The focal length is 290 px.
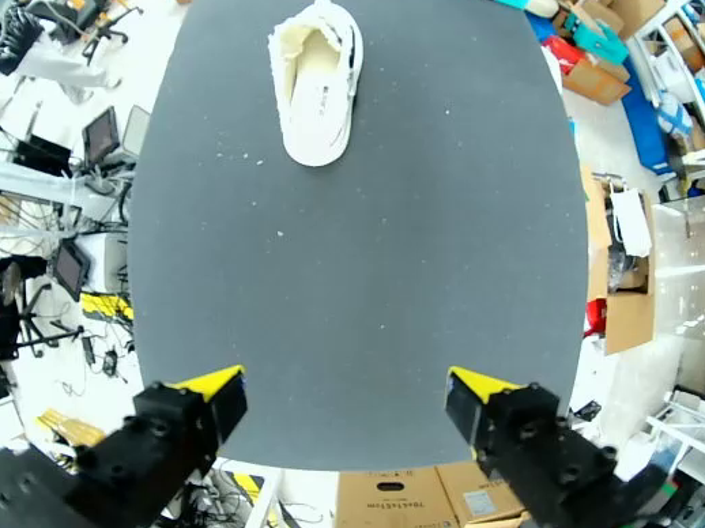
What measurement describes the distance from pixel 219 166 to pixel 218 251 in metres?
0.111

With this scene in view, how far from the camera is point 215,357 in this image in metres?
0.325

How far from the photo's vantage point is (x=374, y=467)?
32.6cm

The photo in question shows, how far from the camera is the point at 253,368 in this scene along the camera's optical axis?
0.325m

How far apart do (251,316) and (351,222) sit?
165mm

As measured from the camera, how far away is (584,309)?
0.332 meters

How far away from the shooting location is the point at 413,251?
32.8 cm

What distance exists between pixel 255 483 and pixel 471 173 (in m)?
1.504

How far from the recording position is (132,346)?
3.387 feet

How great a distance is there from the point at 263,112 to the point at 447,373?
41.5 centimetres

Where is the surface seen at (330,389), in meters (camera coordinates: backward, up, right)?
(-0.326, -0.155, -0.027)

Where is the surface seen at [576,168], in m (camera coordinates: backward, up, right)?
(-0.333, 0.152, 0.360)

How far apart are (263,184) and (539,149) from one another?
0.394 meters

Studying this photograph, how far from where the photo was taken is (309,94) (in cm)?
30.0

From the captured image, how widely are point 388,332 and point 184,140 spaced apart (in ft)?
1.249

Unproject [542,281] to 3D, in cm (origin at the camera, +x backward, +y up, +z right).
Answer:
(-33.1, -2.3, 26.2)

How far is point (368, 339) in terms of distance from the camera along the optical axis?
12.89 inches

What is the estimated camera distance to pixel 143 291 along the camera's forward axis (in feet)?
1.067
